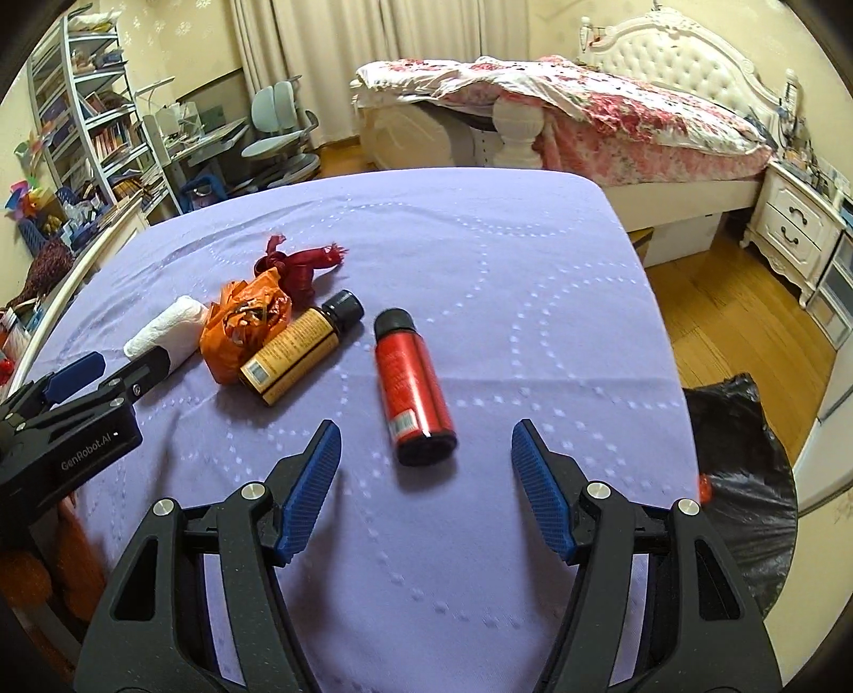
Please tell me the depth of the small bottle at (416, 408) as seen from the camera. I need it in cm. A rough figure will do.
11

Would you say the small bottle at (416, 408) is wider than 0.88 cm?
yes

